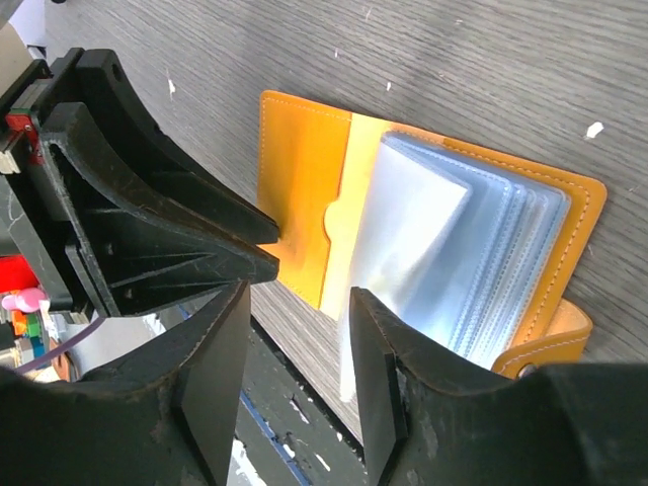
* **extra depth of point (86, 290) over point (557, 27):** 4.4 cm
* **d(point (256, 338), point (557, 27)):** 23.8 cm
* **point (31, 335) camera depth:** 82.5 cm
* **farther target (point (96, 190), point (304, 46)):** point (304, 46)
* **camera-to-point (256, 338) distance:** 29.7 cm
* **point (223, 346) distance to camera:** 10.6 cm
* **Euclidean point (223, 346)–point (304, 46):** 16.6 cm
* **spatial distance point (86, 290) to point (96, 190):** 4.8 cm
